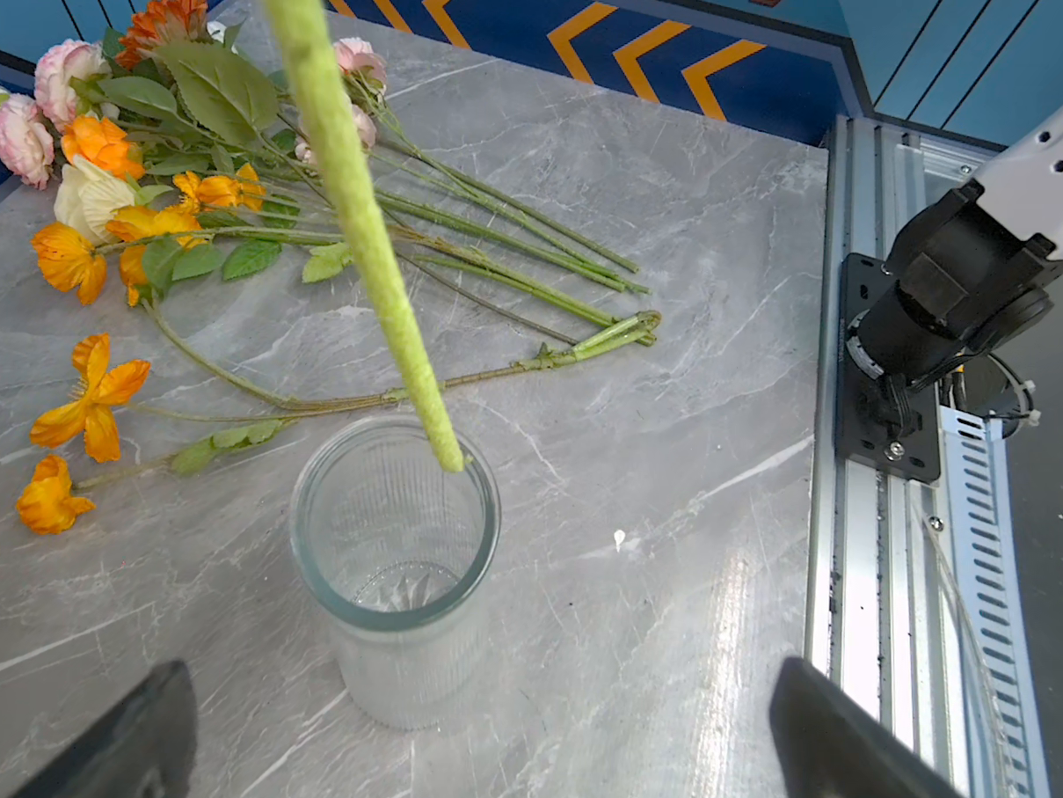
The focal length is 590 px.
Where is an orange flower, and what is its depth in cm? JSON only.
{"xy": [105, 390], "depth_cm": 35.7}
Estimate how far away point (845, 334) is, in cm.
48.5
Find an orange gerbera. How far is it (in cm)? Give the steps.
Pixel: (176, 19)
Opposite edges: (122, 43), (207, 8)
Apparent size = √((207 - 122)² + (43 - 8)²) = 92 px
Actual size ≈ 7.3 cm
Depth = focal length · actual size / apparent size = 590 · 7.3 / 92 = 46.8 cm
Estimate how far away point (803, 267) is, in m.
0.536
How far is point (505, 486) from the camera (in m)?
0.409
